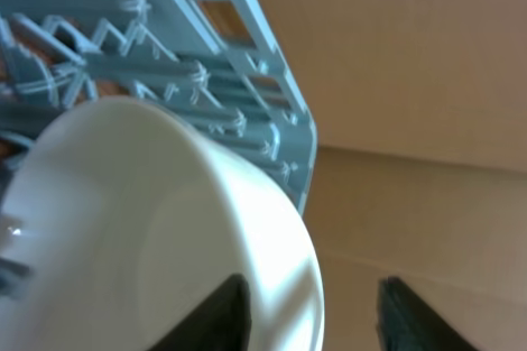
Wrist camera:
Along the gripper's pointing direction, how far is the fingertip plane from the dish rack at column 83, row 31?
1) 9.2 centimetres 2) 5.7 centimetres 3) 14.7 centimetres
3
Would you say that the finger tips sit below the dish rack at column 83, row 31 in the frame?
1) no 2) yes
2
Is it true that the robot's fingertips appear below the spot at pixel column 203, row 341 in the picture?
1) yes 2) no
2
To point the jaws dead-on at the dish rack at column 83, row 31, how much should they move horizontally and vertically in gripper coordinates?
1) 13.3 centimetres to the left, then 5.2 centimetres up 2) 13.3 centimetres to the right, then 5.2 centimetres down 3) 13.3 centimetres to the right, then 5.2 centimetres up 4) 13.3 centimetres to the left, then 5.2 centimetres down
1
